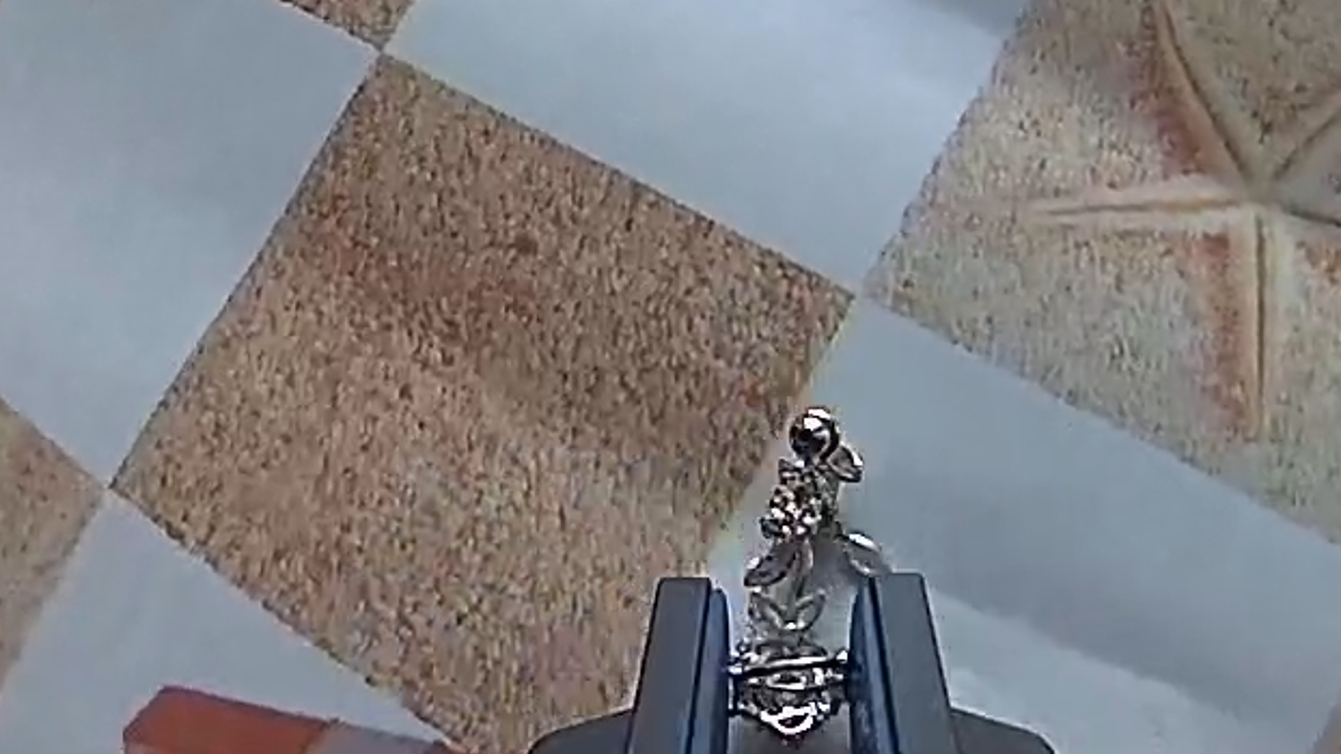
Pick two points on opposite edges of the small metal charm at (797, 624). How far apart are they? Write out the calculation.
Real size ~ 3.1 cm
Opposite edges: (767, 731), (848, 445)
Size in the image = sqrt((848 - 767)**2 + (731 - 445)**2) = 297 px
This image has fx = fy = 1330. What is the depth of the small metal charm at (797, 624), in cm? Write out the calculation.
Distance = focal length * real size / size in the image = 1330 * 3.1 / 297 = 13.9 cm
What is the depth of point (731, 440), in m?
0.141
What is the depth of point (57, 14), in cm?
16.8
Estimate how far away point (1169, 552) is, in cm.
13.2
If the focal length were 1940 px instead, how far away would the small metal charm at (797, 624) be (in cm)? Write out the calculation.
Distance = focal length * real size / size in the image = 1940 * 3.1 / 297 = 20.2 cm
